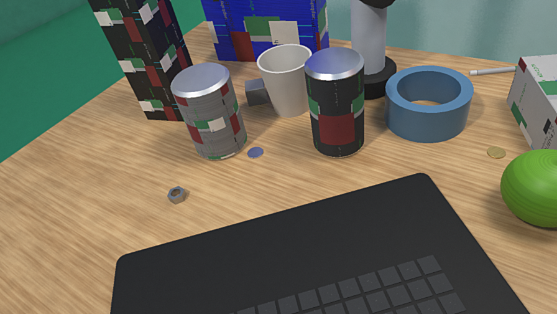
Am I right that the coin at (255, 152) is closer to the camera than point (284, 311), or not?
Answer: nope
Guess how far the nut at (175, 192) is from the lens. [mm] No need to be exact. Say it as you would aloud.
Answer: four hundred seventy-one millimetres
Give the depth of point (145, 260) relative to the camera. [mm] No need to be exact. Say it as you would aloud.
Answer: three hundred ninety-five millimetres
Estimate the distance between the camera and point (360, 32). [mm] No need to be exact. Say it as you would aloud.
Answer: four hundred ninety-seven millimetres
Determine the distance from the coin at (255, 152) to the nut at (175, 192). [mm] No need to be exact. Say it as you would aloud.
Answer: one hundred fifteen millimetres
Which one is farther, camera-wise: point (360, 217) or point (220, 73)?
Answer: point (220, 73)
Give me the range from the camera to point (37, 251). [mm] No need to be exact. Say it as you would aloud.
Answer: four hundred forty-three millimetres
